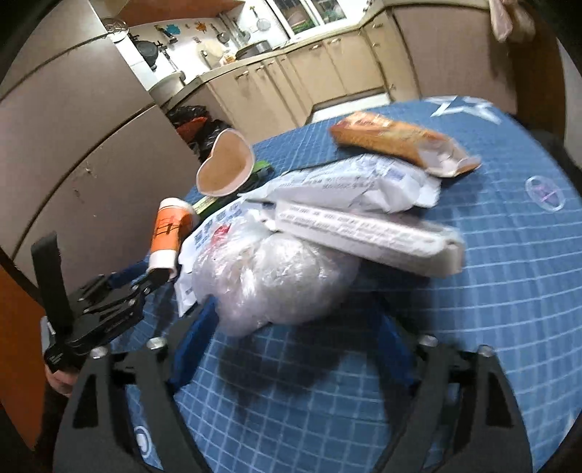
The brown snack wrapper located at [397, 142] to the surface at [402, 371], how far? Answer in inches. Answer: Approx. 6.5 inches
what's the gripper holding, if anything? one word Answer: Nothing
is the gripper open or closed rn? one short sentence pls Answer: The gripper is open.
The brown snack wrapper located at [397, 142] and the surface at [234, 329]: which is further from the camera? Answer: The brown snack wrapper located at [397, 142]
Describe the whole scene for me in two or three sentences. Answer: A pile of mixed items, including crumpled clear plastic, a long white box and a brown wrapper, sits on a blue surface with a grid pattern. Two dark gripper fingers come in from the bottom of the view, and a hand holds a black device at the left. Beige cabinets or panels and a cluttered counter are in the background.
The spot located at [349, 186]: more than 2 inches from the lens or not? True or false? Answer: True
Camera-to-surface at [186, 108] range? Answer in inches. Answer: Approx. 32.0 inches
